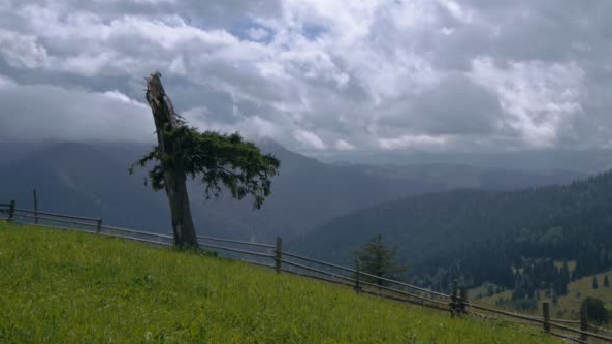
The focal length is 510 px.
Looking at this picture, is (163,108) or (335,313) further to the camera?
(163,108)

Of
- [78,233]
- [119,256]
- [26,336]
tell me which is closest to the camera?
[26,336]

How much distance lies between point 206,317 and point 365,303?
6799mm

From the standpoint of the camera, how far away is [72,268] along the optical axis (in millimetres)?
13025

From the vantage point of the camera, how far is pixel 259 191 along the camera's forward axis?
2618 centimetres

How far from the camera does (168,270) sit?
14825mm

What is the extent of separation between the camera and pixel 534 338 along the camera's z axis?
15.9m

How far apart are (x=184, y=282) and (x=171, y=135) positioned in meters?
11.9

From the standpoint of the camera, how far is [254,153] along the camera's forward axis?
24.6m

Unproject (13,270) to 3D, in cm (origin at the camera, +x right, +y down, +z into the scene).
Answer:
(-666, 224, 1174)

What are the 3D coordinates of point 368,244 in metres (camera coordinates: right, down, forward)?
(5.73, 6.57, 46.72)

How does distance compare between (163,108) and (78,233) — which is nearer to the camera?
(78,233)

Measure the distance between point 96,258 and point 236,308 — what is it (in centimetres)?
510

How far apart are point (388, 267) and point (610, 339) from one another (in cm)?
2748

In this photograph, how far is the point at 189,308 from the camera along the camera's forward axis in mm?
11134

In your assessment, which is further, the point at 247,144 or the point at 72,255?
the point at 247,144

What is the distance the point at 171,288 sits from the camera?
12.7 metres

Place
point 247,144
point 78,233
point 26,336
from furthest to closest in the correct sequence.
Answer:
point 247,144
point 78,233
point 26,336

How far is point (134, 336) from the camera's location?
8658 millimetres

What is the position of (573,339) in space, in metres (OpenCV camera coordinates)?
(10.04, 6.28, 19.27)

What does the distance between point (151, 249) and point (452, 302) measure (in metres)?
11.8

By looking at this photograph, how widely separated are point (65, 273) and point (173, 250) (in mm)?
9115

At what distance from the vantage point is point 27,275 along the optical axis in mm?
11534
